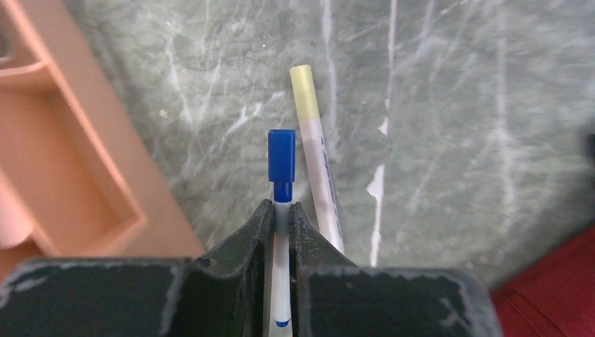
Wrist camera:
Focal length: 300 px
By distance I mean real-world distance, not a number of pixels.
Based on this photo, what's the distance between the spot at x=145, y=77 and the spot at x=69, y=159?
2.3in

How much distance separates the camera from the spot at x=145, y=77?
6.8in

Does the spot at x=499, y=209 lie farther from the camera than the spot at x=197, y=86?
yes

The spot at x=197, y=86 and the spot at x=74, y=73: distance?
2.3in

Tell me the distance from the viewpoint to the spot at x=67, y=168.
6.0in

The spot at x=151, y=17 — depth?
6.6in

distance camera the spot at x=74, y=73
5.5in

